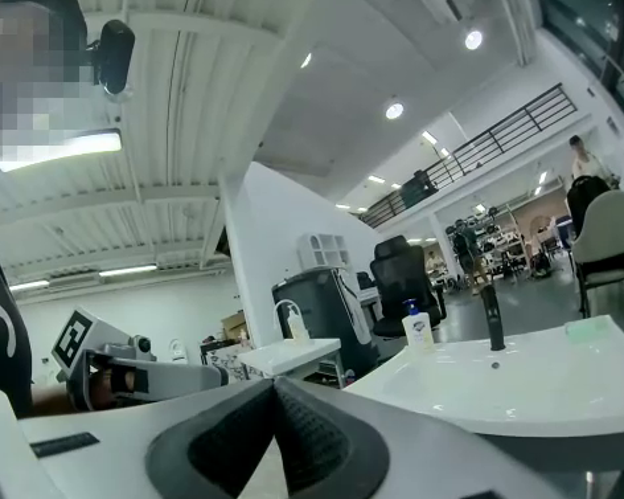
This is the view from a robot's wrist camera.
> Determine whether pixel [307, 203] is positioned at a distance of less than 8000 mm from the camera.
yes
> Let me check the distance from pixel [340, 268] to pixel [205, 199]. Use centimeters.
195.5 cm
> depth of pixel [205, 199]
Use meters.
2.430 m
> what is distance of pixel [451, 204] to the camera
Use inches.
213.4 in
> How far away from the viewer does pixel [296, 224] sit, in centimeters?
365.3 cm
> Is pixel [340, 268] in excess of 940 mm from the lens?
yes
